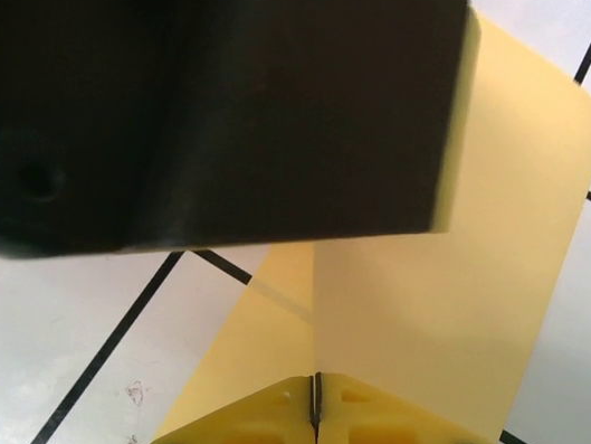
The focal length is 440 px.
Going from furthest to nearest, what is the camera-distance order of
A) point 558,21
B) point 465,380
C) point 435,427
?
point 558,21, point 465,380, point 435,427

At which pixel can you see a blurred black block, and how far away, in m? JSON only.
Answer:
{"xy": [197, 100], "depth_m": 0.039}

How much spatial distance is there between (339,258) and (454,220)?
0.047m

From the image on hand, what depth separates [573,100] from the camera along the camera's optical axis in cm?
18.8

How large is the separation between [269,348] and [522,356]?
8.8 cm

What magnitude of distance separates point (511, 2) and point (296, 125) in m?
0.212

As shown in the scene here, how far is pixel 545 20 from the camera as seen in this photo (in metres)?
0.202

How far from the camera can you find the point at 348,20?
4.7cm

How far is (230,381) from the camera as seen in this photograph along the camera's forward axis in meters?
0.143

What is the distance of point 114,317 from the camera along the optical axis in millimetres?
148

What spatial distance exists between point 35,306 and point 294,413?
11.5 centimetres

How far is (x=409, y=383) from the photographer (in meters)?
0.145

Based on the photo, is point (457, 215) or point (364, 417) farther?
point (457, 215)

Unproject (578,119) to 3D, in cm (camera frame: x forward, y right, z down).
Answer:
(18.5, 12.0, -4.4)

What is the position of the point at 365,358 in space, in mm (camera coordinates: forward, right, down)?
(147, 24, 46)

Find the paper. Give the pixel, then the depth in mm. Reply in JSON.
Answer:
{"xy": [453, 267], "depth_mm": 160}

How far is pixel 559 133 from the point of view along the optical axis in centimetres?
18.1

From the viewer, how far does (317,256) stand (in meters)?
0.158

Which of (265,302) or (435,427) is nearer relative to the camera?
(435,427)
